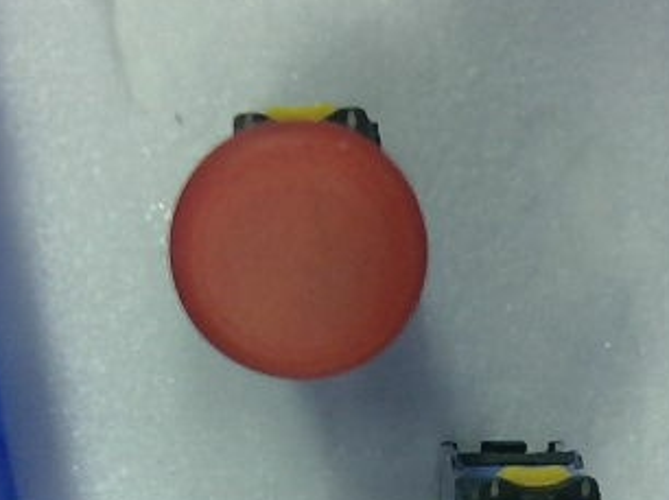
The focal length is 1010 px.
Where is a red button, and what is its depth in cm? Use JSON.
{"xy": [300, 241], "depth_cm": 14.6}
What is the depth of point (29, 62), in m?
0.212
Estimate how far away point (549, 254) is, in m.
0.227
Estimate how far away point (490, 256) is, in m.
0.227
